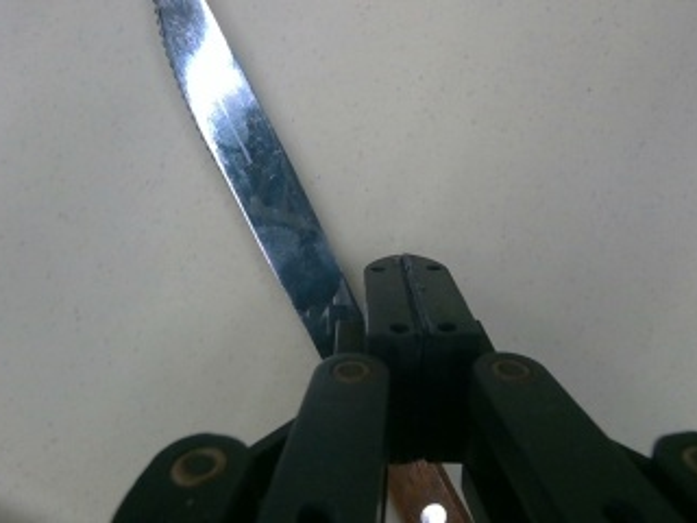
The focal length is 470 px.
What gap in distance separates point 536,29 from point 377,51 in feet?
0.15

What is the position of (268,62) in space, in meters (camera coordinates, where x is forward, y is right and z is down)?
(0.125, -0.021, -0.053)

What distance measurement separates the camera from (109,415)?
0.13 m

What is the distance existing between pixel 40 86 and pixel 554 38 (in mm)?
138

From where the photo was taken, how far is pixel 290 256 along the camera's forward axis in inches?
4.95

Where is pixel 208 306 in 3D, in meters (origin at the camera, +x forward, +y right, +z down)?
(0.127, -0.037, 0.012)

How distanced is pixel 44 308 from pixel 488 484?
0.380ft

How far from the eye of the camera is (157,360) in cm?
12.6

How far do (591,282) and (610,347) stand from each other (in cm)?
2.0

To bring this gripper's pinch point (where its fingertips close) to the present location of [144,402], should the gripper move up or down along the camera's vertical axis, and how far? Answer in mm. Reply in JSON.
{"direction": "down", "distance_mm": 30}

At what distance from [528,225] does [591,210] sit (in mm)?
19

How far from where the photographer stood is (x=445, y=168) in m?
0.13

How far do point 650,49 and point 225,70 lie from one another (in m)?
0.12

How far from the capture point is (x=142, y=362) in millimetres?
126

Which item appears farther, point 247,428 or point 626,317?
point 626,317

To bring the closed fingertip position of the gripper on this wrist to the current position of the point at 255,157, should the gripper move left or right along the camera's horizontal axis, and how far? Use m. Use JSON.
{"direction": "left", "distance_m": 0.037}

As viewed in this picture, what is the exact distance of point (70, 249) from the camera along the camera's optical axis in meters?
0.12

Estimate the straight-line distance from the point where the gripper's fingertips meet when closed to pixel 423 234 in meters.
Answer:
0.02

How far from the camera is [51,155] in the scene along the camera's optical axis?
0.12 m

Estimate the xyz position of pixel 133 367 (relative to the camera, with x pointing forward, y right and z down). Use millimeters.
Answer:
(126, -56, 28)

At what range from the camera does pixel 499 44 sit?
0.423 ft

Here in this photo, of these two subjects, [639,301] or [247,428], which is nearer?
[247,428]

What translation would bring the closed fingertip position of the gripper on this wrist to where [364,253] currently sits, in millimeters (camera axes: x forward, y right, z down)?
(8, -9, -9)

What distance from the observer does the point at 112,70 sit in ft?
0.41
